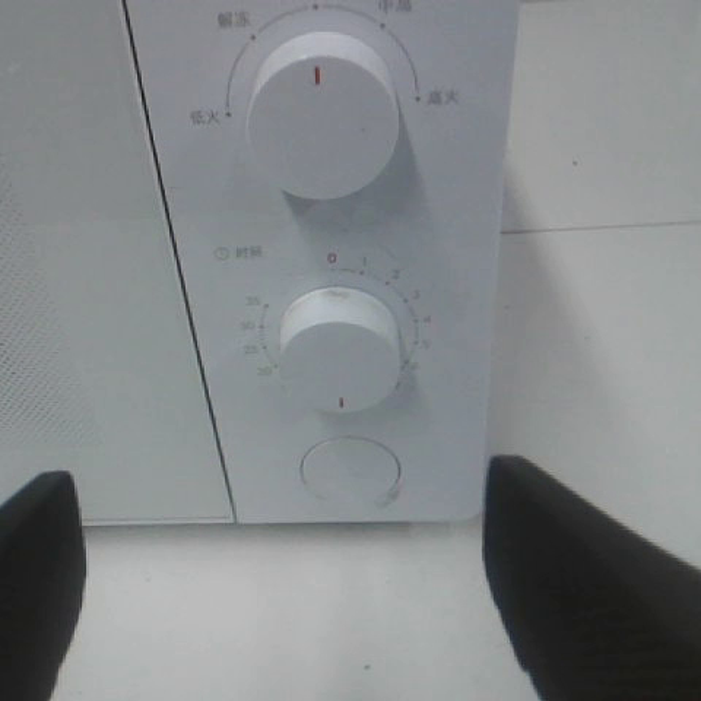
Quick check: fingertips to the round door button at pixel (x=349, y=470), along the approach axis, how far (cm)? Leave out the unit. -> 12.5
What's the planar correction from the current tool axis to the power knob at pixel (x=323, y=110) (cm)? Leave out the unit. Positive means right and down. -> (1.4, -5.8)
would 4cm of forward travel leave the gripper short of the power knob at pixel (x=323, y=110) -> Yes.
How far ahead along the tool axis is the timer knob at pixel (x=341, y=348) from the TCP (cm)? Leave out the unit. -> 9.2
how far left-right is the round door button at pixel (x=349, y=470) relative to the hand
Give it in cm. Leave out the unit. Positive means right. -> 3.1
